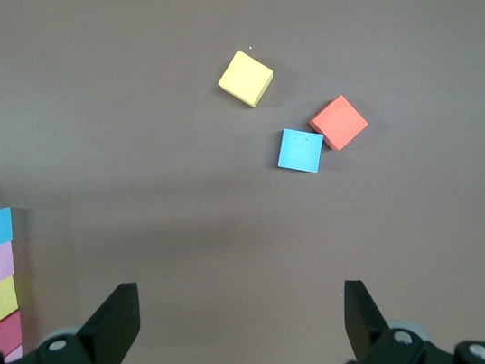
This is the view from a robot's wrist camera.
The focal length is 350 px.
(1) Measuring how far the orange cube at (338, 122) is from the yellow cube at (246, 79), with the tape's end hooked on the orange cube at (338, 122), which way does the tape run across the photo: left or right? Return JSON.
Solution: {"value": "left"}
(2) If the box drawn around the yellow cube at (246, 79) is expanded until it covers the orange cube at (338, 122) too, which vertical edge of the box stays where it was, the right or left one? Return JSON.
Solution: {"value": "left"}
